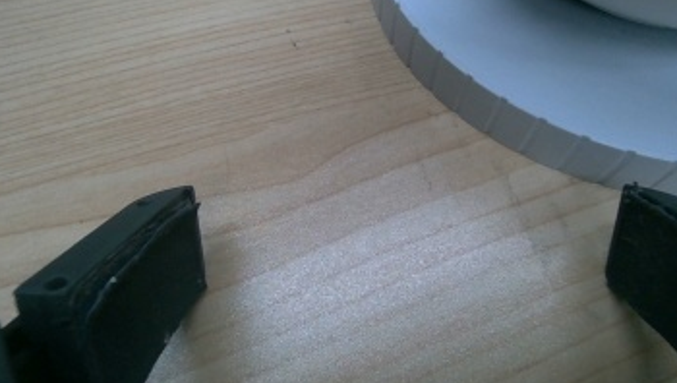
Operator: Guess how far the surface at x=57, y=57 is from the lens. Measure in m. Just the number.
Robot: 0.17
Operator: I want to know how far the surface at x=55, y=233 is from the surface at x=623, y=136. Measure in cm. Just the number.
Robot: 19
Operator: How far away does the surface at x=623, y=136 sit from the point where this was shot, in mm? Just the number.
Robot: 134
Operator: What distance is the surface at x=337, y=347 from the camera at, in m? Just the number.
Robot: 0.12
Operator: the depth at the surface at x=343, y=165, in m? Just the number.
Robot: 0.15
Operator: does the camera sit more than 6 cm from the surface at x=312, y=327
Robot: yep
